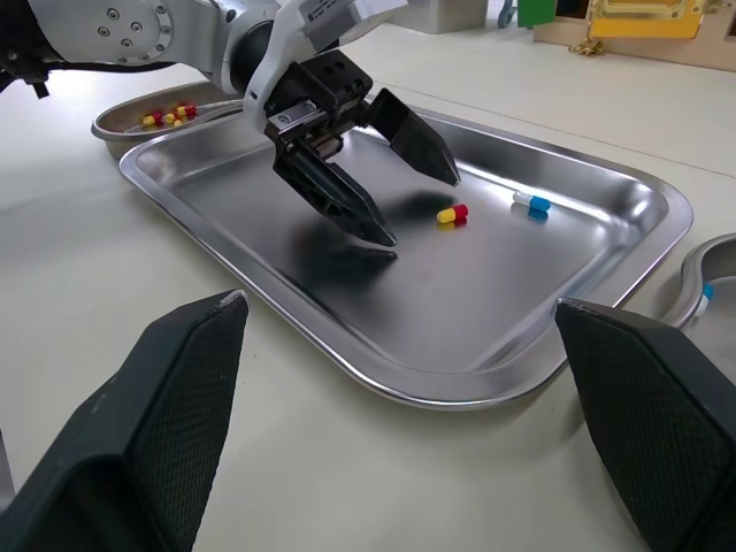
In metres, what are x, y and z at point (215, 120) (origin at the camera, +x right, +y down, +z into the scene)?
(-0.116, -0.121, 0.345)

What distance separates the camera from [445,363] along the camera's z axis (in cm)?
17.2

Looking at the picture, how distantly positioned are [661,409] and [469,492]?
80 mm

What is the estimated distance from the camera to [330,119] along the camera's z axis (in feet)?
0.80

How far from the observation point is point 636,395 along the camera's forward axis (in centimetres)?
7.3

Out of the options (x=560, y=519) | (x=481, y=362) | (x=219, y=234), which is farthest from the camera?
(x=219, y=234)

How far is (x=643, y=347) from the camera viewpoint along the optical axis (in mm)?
72

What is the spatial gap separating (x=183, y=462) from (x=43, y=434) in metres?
0.13

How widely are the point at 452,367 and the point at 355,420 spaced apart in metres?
0.04

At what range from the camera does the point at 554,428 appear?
0.476ft

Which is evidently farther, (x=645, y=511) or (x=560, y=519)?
(x=560, y=519)

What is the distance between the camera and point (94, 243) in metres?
0.26

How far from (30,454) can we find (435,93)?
16.54 inches

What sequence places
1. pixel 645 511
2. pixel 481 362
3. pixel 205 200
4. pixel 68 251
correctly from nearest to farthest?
pixel 645 511 < pixel 481 362 < pixel 68 251 < pixel 205 200

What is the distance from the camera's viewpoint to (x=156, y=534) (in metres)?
0.06

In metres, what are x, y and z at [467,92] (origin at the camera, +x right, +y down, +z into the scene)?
(0.100, -0.183, 0.441)

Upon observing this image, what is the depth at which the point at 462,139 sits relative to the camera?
1.025ft

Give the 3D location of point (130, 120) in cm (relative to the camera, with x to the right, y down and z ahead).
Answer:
(-21.4, -14.3, 40.4)

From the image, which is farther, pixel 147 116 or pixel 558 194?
pixel 147 116

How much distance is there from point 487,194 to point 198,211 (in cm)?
18.1

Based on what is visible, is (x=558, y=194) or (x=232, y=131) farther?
(x=232, y=131)

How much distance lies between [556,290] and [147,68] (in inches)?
11.06

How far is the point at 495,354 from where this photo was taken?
17.5 centimetres
